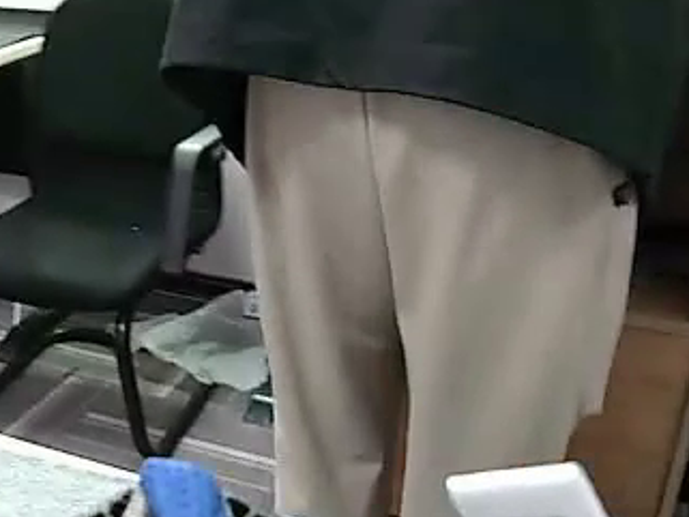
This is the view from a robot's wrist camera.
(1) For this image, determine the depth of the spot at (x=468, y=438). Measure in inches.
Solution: 34.5 in.
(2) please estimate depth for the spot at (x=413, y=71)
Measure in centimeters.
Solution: 71.6 cm.
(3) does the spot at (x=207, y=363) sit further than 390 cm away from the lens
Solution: No.
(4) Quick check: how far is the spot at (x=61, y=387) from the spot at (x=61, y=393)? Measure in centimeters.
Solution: 2.2 cm.
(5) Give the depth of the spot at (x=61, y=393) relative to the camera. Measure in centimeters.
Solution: 196.5 cm.
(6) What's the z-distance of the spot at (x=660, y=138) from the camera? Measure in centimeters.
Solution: 75.7 cm.
